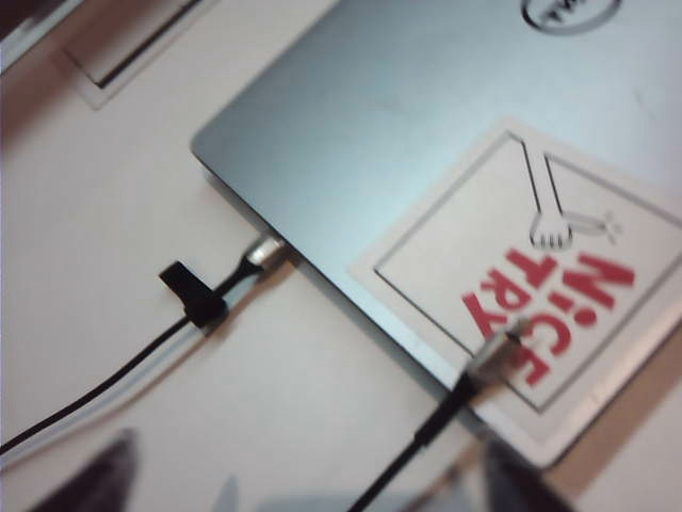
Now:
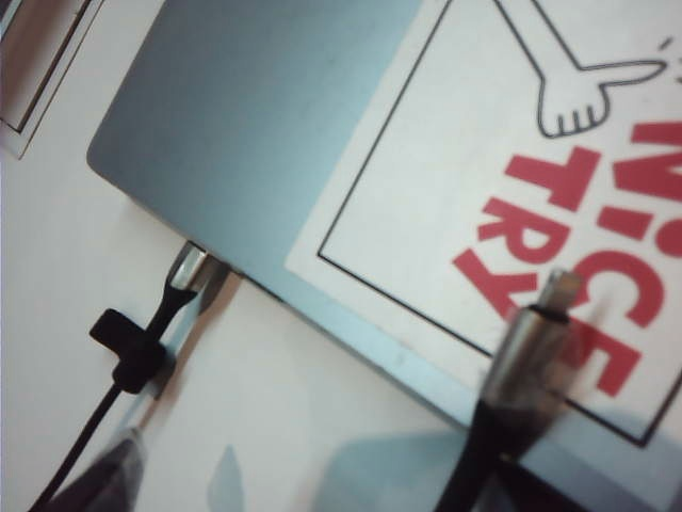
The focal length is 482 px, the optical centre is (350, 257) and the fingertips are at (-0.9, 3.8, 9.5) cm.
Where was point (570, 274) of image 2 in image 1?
[527, 321]
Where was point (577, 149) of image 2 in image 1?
[547, 256]
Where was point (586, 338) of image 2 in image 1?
[525, 355]
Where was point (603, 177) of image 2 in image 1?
[557, 276]
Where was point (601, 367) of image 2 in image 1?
[529, 370]
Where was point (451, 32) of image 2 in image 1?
[494, 165]
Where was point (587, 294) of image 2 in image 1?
[532, 333]
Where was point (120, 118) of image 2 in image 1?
[229, 125]
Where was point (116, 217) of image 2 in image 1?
[190, 191]
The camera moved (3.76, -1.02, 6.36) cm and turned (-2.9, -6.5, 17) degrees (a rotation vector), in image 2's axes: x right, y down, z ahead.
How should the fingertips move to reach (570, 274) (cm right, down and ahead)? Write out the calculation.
Same point in image 1: (527, 321)
Lens distortion: small
Corrected for the turn = (527, 321) rotated by (2.9, 6.5, -17) degrees = (599, 234)
Shift in y = 234 - 274 = -40 px
Pixels from centre = 234 - 257 = -23 px
Depth = (focal length × move down - pixels from centre × move ahead) / shift = (482 × (-1.02) - (-23) × 6.36) / (-40) = (-491.64 - (-146.28)) / (-40) = -345.36 / (-40) = 8.6 cm
Right of the camera = (x - centre x) × depth / focal length = (570 - 350) × 8.6 / 482 = 3.9 cm
Down from the camera = (y - centre y) × depth / focal length = (274 - 257) × 8.6 / 482 = 0.3 cm
Offset = (right, down, depth) - fingertips = (3.9, 0.3, 8.6) - (-0.9, 3.8, 9.5) = (4.8, -3.5, -0.9) cm
Between the fingers? no
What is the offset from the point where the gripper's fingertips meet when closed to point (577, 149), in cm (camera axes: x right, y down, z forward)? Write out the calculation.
Same point in image 1: (547, 256)
Lens distortion: small
Corrected for the turn = (547, 256) rotated by (2.9, 6.5, -17) degrees = (601, 162)
Shift in x = 601 - 577 = 24 px
Pixels from centre = 601 - 350 = 251 px
Depth = (focal length × move right - pixels from centre × move ahead) / shift = (482 × 3.76 - 251 × 6.36) / 24 = (1812.32 - 1596.36) / 24 = 215.96 / 24 = 9.0 cm
Right of the camera = (x - centre x) × depth / focal length = (577 - 350) × 9.0 / 482 = 4.2 cm
Down from the camera = (y - centre y) × depth / focal length = (149 - 257) × 9.0 / 482 = -2.0 cm
Offset = (right, down, depth) - fingertips = (4.2, -2.0, 9.0) - (-0.9, 3.8, 9.5) = (5.1, -5.8, -0.5) cm
Between the fingers? no
